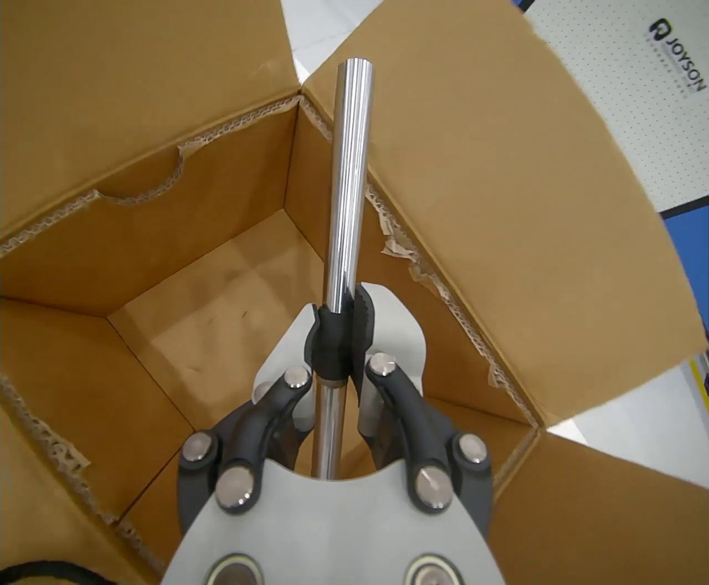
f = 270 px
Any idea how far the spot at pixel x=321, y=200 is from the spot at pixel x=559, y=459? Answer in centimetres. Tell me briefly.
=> approx 25.9 cm
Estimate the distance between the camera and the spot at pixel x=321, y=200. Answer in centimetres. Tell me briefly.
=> Close to 22.8 cm.
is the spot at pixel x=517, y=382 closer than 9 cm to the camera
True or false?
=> False
